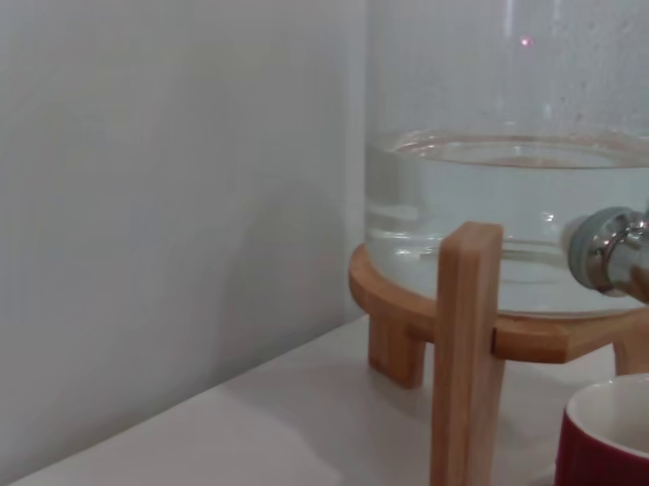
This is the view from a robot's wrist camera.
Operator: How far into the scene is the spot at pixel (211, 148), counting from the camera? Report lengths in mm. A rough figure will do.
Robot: around 352 mm
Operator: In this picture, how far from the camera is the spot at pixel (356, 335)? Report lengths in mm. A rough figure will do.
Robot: around 446 mm
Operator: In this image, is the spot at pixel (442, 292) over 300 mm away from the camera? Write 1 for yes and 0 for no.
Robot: 0
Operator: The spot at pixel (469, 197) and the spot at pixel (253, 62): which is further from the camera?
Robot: the spot at pixel (253, 62)
